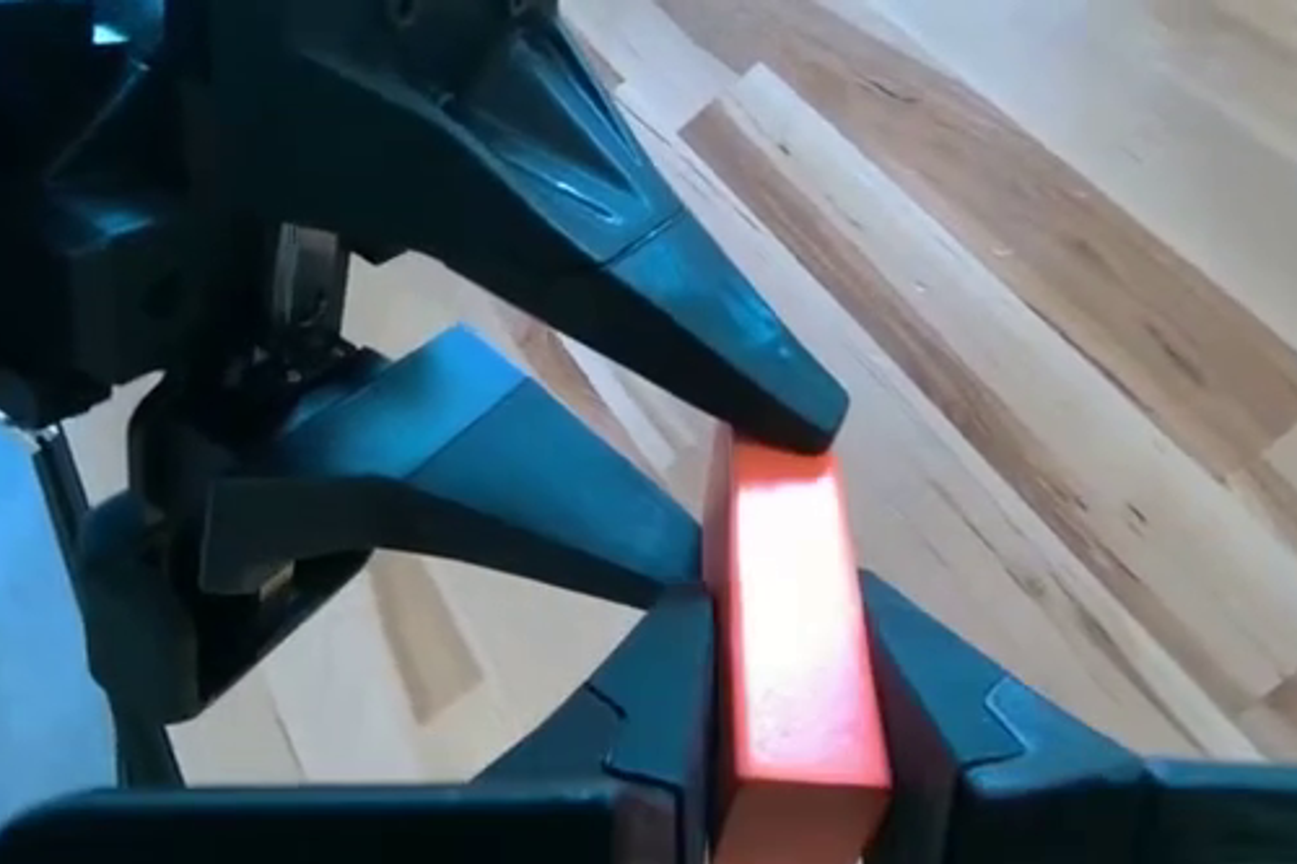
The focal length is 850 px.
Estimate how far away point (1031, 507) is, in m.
0.252
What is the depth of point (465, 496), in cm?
11.7
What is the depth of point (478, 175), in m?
0.095
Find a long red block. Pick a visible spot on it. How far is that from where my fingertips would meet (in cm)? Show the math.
Where the fingertips would meet: pixel (770, 615), depth ≈ 10.9 cm
Long red block: pixel (802, 748), depth ≈ 7.5 cm
Ahead = object depth - fingertip depth = 7.5 - 10.9 = -3.4 cm
Right of the fingertips ≈ 0.0 cm
Down from the fingertips ≈ 0.6 cm
Total distance = sqrt(ahead^2 + right^2 + down^2) = sqrt((-3.4)^2 + 0.0^2 + 0.6^2) = 3.5 cm
